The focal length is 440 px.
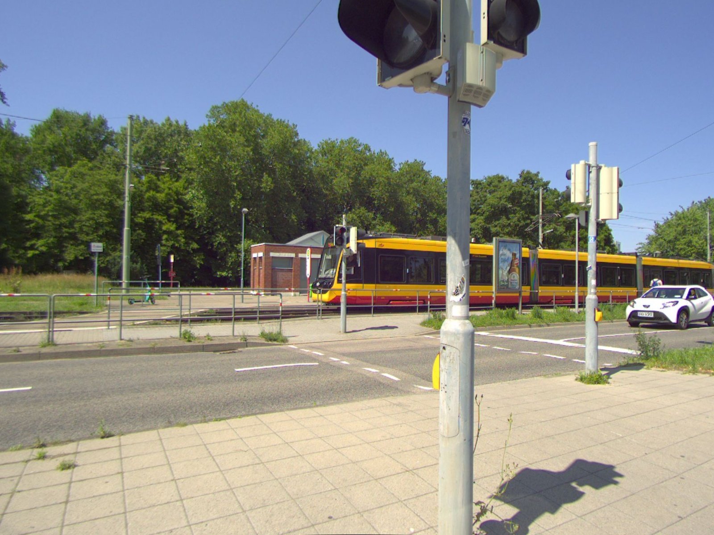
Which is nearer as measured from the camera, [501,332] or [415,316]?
[501,332]

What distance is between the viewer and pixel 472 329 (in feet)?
45.0

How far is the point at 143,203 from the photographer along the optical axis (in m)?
47.3

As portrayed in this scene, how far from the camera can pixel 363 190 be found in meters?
70.1

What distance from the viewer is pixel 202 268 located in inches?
2063

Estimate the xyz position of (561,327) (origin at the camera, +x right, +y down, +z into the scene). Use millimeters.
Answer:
(6696, 1903, 14360)

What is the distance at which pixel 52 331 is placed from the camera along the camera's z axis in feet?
34.4

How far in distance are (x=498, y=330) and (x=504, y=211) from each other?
4661cm

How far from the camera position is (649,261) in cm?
3165

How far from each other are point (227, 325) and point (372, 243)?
9.26 metres

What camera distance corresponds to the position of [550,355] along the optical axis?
877cm

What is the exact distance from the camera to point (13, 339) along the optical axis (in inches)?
373

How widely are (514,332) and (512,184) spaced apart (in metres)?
46.4

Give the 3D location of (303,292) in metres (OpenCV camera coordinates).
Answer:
(-3.65, 1.62, 29.70)

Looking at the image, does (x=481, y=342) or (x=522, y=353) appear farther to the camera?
(x=481, y=342)

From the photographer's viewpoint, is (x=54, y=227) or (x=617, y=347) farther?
(x=54, y=227)

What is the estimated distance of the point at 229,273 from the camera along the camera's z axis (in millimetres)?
51745

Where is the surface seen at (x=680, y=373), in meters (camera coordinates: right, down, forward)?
(4.92, 1.55, 6.64)

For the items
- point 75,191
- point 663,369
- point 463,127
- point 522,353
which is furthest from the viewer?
point 75,191

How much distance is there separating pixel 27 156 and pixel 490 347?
67.5m

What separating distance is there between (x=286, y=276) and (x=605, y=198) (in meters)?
24.6

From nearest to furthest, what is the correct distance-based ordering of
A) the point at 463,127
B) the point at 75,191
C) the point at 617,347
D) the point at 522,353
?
the point at 463,127 < the point at 522,353 < the point at 617,347 < the point at 75,191

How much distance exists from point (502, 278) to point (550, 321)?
2326 millimetres
